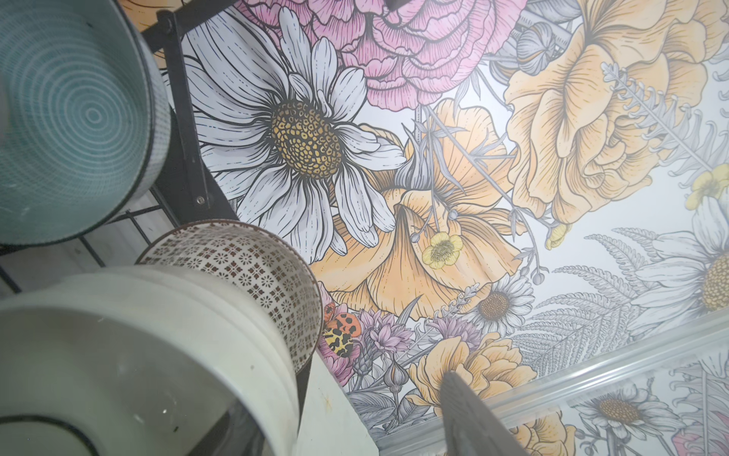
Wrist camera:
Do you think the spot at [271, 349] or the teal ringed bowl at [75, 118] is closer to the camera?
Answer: the spot at [271, 349]
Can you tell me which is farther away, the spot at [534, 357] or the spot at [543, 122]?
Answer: the spot at [534, 357]
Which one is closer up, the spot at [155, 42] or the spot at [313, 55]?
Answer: the spot at [155, 42]
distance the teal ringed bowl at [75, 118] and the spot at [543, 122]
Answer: roughly 46.8 centimeters
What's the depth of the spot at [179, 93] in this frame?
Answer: roughly 17.3 centimeters
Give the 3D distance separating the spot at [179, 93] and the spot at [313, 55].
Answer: roughly 19.5 centimeters
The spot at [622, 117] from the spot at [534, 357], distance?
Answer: roughly 39.2 centimeters
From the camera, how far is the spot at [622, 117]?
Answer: roughly 35.4 centimeters
